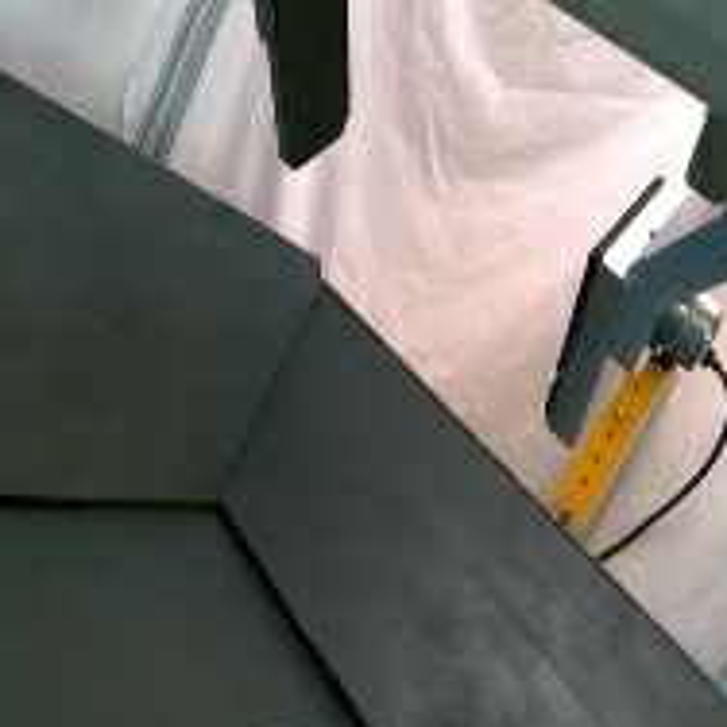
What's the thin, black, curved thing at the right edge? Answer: a cable
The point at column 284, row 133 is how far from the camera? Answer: 15.1 cm
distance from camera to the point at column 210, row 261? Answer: 53.1 cm
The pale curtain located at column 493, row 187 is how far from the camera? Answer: 70.6 cm
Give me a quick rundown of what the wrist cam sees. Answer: A dark grey surface with angled side panels, like the inside corner of a bin or tray, fills the lower left. Behind it hangs pale, wrinkled fabric, with a ridged metal strip at upper left. Dark angular parts poke in from the top and right, near a yellow strip with holes and a black cable.
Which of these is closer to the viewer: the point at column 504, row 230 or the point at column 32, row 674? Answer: the point at column 32, row 674
